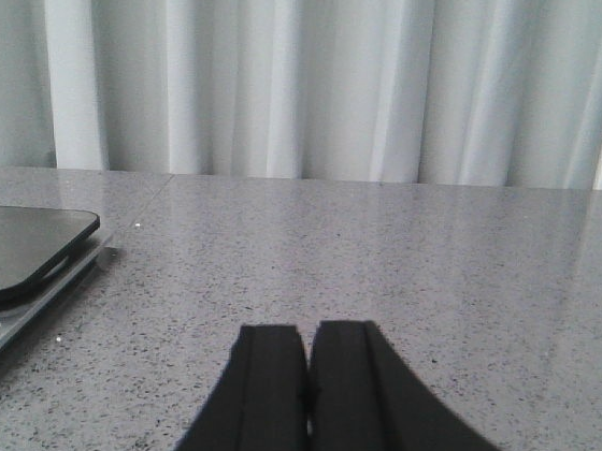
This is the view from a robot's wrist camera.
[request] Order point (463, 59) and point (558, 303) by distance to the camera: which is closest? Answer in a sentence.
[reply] In the depth comparison of point (463, 59) and point (558, 303), the closer one is point (558, 303).
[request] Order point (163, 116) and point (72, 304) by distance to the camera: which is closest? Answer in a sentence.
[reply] In the depth comparison of point (163, 116) and point (72, 304), the closer one is point (72, 304).
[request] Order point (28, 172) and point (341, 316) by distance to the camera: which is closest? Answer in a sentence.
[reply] In the depth comparison of point (28, 172) and point (341, 316), the closer one is point (341, 316).
